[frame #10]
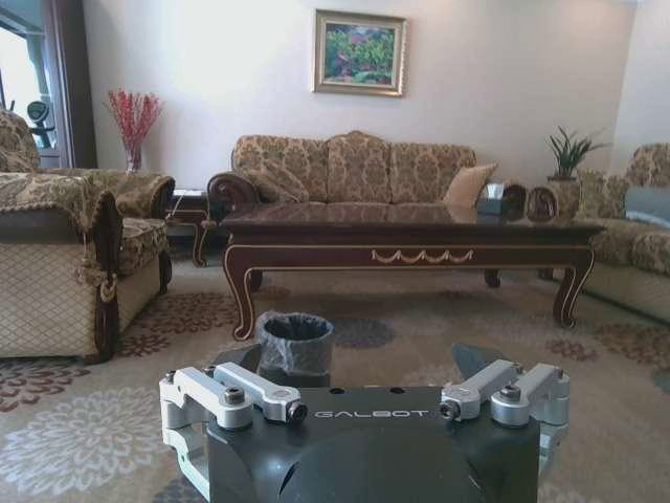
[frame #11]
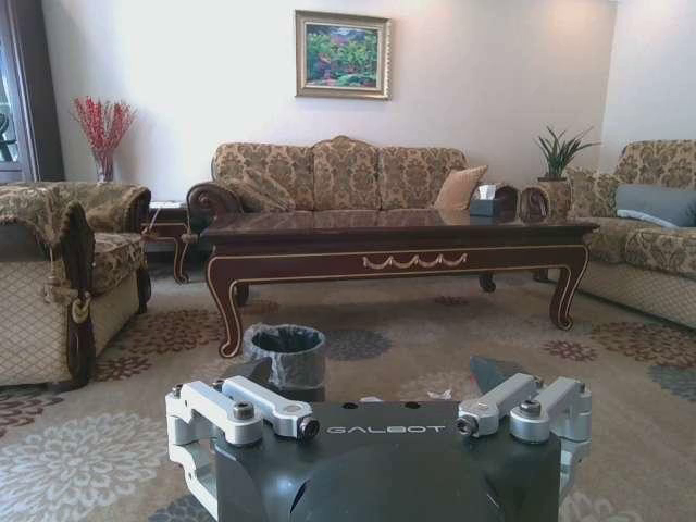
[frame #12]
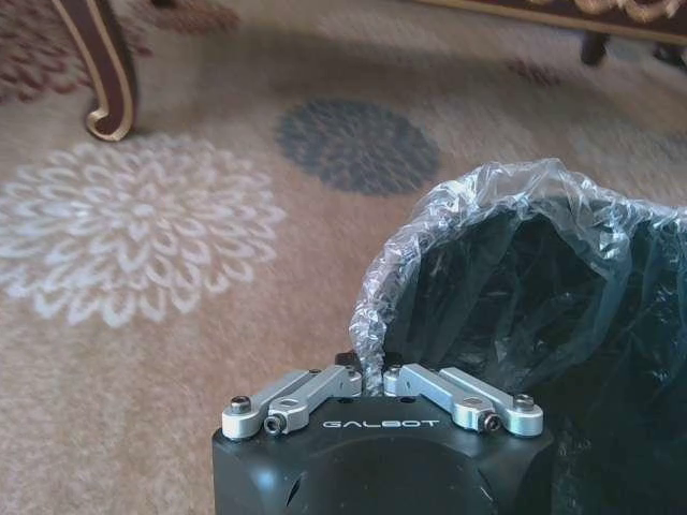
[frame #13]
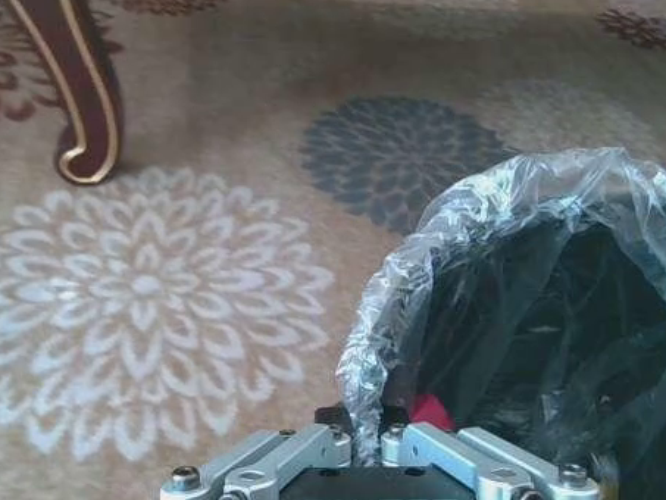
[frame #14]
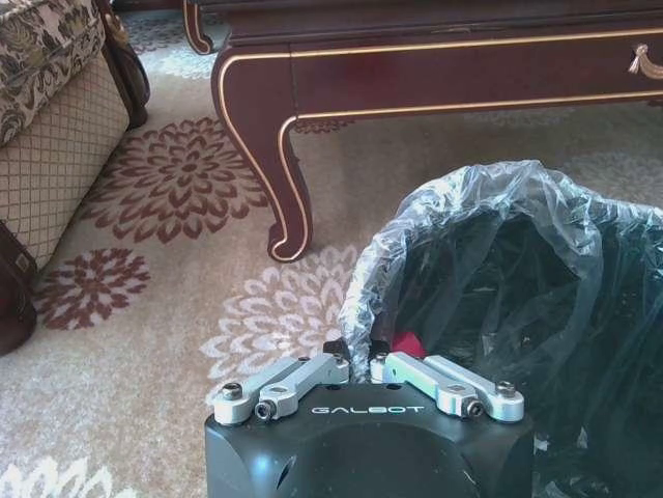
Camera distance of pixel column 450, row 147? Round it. 4 ft
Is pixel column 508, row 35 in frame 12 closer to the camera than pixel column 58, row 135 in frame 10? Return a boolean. true
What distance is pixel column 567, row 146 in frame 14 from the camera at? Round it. 4 ft
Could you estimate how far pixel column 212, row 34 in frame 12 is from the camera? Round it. 4 ft
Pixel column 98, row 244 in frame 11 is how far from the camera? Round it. 5 ft
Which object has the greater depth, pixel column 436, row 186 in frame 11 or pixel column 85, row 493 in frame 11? pixel column 436, row 186 in frame 11
